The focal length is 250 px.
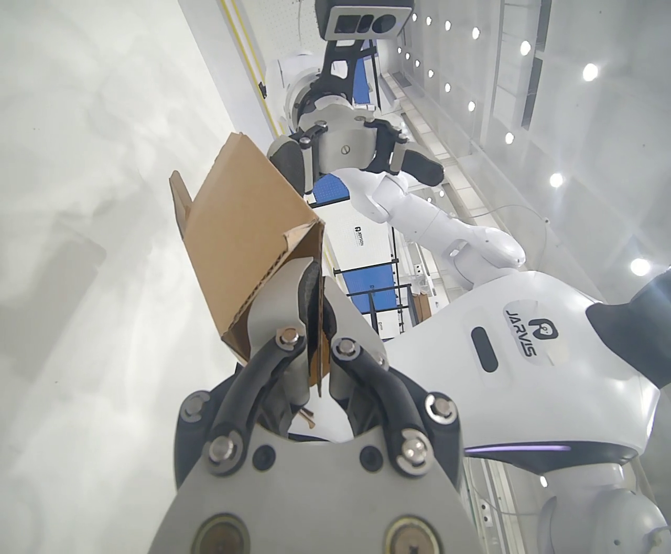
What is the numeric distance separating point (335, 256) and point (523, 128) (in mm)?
3666

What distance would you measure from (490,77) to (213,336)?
5.975 meters

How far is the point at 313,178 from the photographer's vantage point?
230 millimetres

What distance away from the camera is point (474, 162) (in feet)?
16.322

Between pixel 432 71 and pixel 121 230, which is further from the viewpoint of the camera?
pixel 432 71

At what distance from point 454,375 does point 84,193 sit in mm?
513

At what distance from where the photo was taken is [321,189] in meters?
3.393

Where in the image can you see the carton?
[240, 246]

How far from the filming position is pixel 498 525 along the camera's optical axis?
3.654 metres

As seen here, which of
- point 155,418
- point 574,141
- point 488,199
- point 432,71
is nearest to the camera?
point 155,418

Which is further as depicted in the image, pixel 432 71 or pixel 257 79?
pixel 432 71

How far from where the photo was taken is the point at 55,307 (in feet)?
0.633

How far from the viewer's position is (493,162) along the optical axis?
460.4cm

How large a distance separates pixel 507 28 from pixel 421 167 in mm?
5647

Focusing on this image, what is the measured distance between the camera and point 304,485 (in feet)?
0.171

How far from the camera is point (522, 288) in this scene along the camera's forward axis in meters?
0.381

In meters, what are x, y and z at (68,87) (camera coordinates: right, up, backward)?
(-0.248, 0.191, -0.219)

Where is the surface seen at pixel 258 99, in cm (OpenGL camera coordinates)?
(-63.1, 184.5, -249.2)
